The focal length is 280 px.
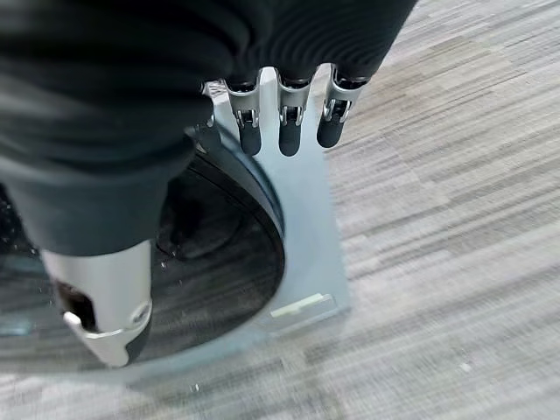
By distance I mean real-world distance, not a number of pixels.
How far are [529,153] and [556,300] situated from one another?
0.334 m

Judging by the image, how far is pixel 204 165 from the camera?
7.26 inches

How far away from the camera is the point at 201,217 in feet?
0.762

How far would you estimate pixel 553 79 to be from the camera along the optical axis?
2.271 ft

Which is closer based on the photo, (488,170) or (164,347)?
(164,347)

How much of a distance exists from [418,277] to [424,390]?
0.191 metres

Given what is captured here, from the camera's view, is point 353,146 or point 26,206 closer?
point 26,206

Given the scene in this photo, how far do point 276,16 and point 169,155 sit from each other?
0.128ft

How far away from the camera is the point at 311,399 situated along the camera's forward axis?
1.564 ft

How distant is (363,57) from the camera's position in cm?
8.5

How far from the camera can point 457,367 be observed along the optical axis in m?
0.444

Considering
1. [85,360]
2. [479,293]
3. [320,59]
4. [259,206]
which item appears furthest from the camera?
[479,293]

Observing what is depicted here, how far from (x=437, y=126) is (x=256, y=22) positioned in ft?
2.682

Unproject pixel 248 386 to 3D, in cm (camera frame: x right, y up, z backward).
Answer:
(-3.6, -30.7, -51.6)

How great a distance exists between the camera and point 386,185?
2.172ft

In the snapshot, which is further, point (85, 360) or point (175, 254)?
point (85, 360)

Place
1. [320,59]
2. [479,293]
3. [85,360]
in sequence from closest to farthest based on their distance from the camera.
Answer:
[320,59] < [85,360] < [479,293]

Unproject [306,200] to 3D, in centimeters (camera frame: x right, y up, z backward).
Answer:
(3.8, 2.1, -26.3)

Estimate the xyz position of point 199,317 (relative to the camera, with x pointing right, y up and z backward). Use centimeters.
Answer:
(-8.3, -11.6, -33.8)

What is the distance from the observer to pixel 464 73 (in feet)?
2.593

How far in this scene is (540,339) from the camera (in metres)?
0.431

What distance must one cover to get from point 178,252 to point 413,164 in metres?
0.625

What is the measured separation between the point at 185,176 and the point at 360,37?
5.81 inches
